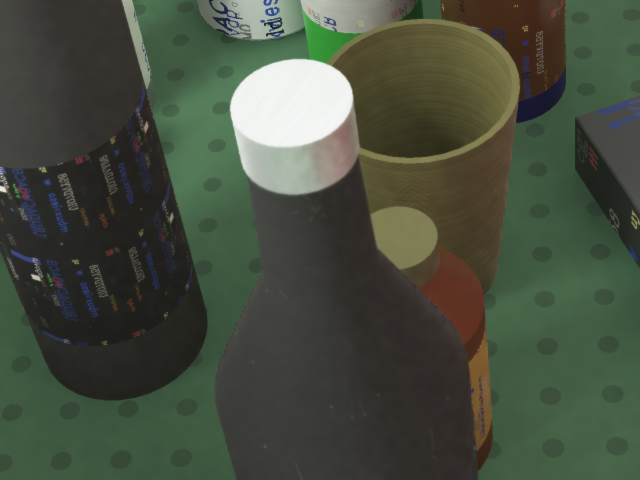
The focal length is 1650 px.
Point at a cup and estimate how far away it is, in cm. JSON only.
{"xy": [431, 114], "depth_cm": 72.6}
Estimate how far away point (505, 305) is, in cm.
73.4
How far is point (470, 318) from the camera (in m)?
0.615
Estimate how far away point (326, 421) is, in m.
0.456
